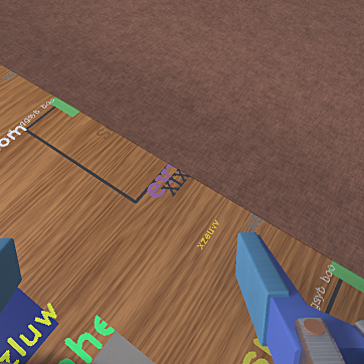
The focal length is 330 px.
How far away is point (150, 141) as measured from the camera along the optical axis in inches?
50.15

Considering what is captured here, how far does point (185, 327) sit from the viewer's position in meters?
0.203

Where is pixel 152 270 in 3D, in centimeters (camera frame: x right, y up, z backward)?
(-2.0, -6.0, -22.0)

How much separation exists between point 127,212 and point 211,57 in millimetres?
1487

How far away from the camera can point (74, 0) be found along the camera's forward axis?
1780mm

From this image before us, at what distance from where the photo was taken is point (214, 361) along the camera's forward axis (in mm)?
194

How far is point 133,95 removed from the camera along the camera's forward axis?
1403mm

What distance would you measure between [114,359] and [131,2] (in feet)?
6.460

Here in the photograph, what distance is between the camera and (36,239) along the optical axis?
224mm

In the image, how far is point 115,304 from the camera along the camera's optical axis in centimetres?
20.6

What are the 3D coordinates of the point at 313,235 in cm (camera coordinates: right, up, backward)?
(42.9, -17.7, -110.9)

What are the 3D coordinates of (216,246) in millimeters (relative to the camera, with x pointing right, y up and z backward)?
(24, -46, -234)

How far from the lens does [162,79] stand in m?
1.476

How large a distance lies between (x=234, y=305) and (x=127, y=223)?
9.2cm

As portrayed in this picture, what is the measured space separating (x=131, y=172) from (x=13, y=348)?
0.143m

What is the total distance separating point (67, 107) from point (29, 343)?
198mm

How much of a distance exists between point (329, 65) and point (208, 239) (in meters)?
1.647

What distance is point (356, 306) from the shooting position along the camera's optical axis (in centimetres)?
22.0
